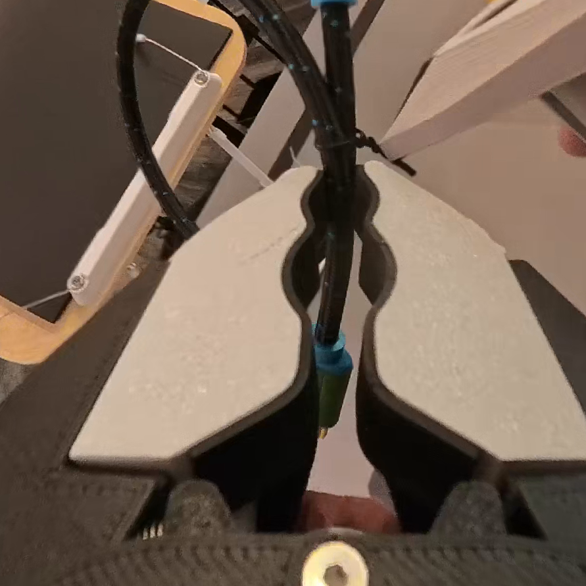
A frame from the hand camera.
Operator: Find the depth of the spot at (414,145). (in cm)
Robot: Looks like 11.8 cm.
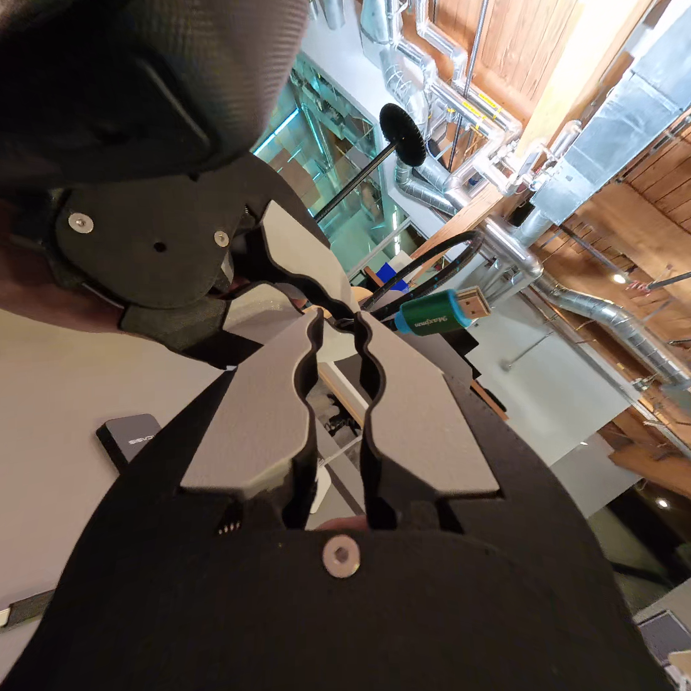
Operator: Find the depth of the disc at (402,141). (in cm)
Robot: Looks like 195.8 cm.
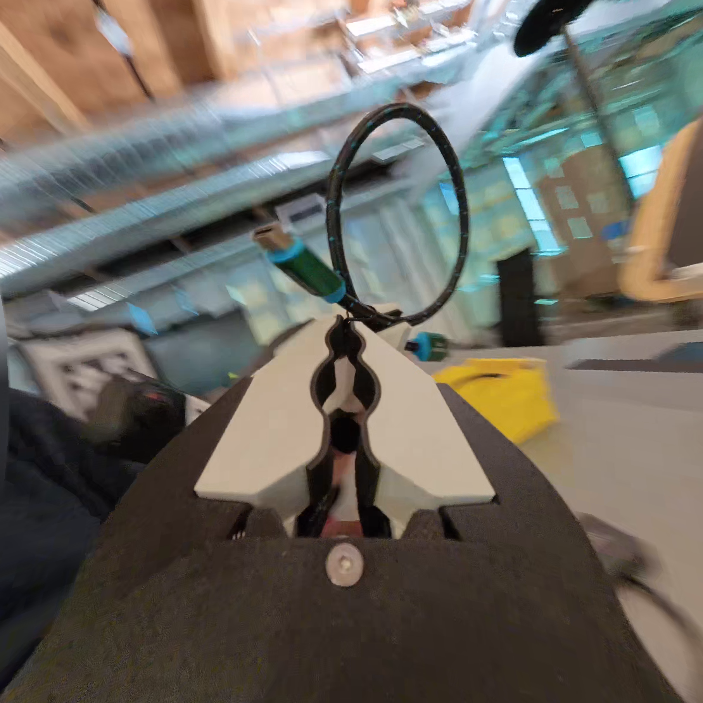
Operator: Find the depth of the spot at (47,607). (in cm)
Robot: Looks like 20.4 cm.
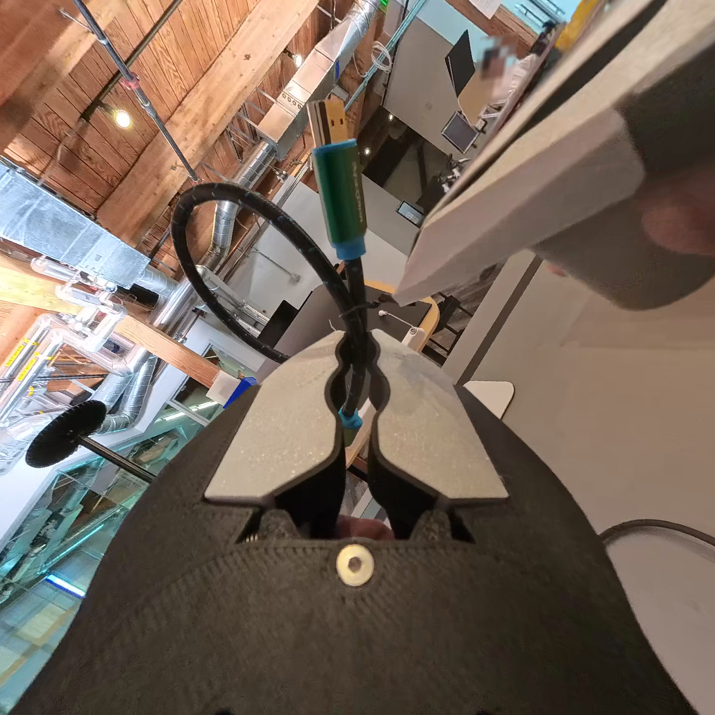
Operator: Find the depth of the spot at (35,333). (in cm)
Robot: Looks like 247.1 cm.
